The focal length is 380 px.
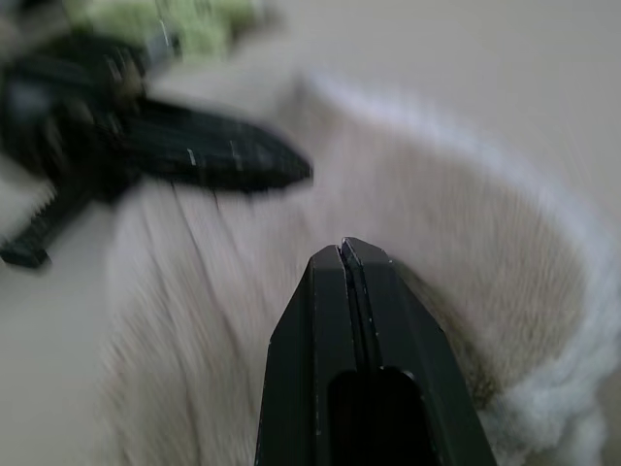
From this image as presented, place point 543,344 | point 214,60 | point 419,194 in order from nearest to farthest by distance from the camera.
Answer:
1. point 543,344
2. point 419,194
3. point 214,60

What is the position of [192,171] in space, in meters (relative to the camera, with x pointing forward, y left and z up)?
(0.131, 0.040, 0.020)

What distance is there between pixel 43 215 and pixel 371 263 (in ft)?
0.376

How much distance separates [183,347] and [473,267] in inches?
2.91

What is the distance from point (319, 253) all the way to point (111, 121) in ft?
0.308

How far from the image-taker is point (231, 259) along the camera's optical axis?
124 mm

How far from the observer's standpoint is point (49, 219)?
0.127m

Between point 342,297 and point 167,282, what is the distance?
74 mm

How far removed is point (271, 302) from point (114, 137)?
8.2 centimetres

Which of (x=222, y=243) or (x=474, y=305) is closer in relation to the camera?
(x=474, y=305)

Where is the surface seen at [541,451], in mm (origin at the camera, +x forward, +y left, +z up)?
(66, -40, -39)

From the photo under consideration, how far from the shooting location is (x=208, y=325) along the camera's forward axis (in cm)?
10.2

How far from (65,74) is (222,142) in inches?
2.17

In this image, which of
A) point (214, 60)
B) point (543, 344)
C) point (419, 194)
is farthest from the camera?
point (214, 60)

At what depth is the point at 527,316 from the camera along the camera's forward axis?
0.253 ft

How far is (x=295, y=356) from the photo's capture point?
62 mm

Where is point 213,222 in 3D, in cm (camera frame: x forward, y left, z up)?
(14.2, 3.5, 0.3)

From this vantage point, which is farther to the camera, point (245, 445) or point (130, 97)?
point (130, 97)

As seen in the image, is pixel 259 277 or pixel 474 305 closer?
pixel 474 305

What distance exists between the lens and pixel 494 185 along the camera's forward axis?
100 mm

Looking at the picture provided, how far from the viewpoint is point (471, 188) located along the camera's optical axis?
0.334 feet

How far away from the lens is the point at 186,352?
0.097 meters

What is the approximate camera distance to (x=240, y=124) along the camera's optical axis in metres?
0.138
